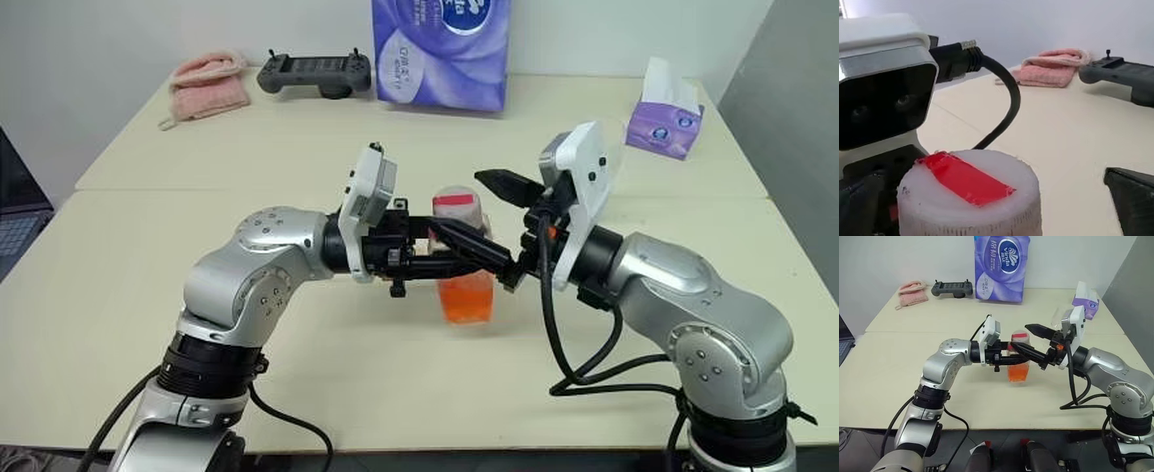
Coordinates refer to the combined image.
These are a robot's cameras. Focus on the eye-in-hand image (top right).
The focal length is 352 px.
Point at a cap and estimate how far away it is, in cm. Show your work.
Pixel: (968, 202)
Opposite edges: (900, 227), (1041, 220)
Apparent size = sqrt((1041 - 900)**2 + (227 - 220)**2) = 141 px
True size ~ 4.1 cm
Distance = focal length * true size / apparent size = 352 * 4.1 / 141 = 10.2 cm
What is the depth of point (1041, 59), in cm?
84.8
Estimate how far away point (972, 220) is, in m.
0.09
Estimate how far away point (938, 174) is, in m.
0.11
